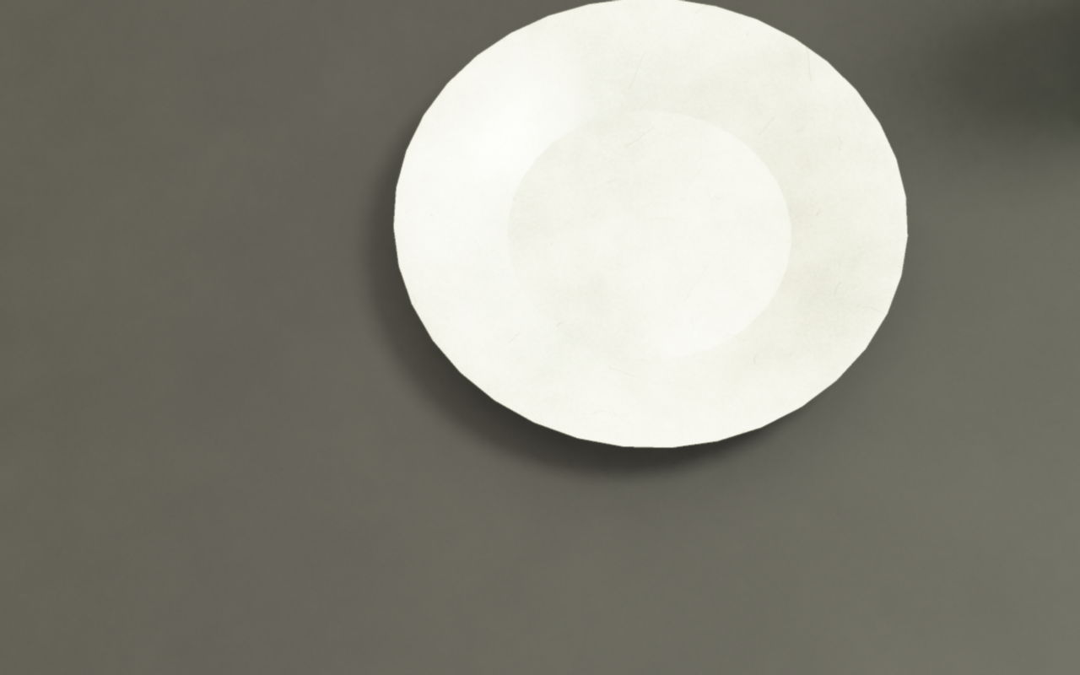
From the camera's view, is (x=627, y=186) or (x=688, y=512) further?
(x=627, y=186)

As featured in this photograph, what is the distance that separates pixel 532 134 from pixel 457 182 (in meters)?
0.03

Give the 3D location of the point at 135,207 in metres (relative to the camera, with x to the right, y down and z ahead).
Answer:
(-0.131, -0.042, 0.736)

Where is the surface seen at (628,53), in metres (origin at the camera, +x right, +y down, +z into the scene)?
(0.029, -0.093, 0.744)

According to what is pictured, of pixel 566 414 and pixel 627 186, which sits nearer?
pixel 566 414

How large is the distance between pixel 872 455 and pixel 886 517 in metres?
0.02

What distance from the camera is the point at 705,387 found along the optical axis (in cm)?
69.2

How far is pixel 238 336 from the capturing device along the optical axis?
28.13 inches

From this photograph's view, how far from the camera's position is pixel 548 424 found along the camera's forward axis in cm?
68.1

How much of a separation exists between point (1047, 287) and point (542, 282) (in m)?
0.16

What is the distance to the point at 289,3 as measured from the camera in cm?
76.9

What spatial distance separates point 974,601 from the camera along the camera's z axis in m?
0.67

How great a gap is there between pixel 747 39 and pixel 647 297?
0.10m

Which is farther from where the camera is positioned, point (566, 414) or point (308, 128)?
point (308, 128)

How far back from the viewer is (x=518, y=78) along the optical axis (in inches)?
29.09

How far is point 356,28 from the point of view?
2.508 ft

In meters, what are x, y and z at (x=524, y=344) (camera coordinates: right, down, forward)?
(-0.005, 0.002, 0.700)

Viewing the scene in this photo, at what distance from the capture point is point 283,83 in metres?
0.76

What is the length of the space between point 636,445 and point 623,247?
7.5 centimetres

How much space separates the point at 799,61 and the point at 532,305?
0.393ft

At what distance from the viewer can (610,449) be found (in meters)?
0.69
